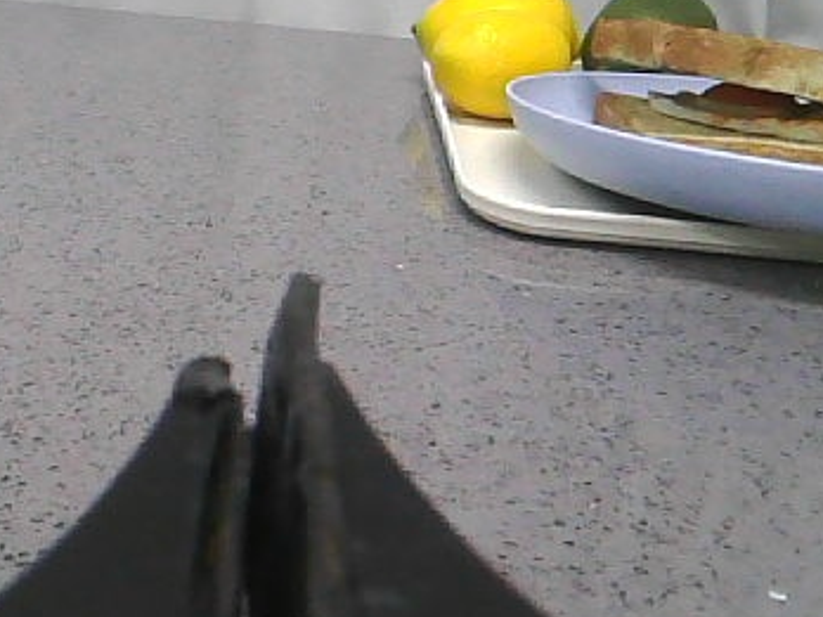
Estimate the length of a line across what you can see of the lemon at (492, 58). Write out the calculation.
Physical size ≈ 6.3 cm
Opposite edges: (448, 98), (540, 17)
Apparent size = √((540 − 448)² + (98 − 17)²) = 123 px
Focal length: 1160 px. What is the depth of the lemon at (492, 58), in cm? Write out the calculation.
Depth = focal length × physical size / apparent size = 1160 × 6.3 / 123 = 59.4 cm
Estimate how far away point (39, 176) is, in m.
0.478
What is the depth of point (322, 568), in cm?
8.0
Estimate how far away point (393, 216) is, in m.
0.466
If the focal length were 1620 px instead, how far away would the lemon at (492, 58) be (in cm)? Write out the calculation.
Depth = focal length × physical size / apparent size = 1620 × 6.3 / 123 = 83.0 cm
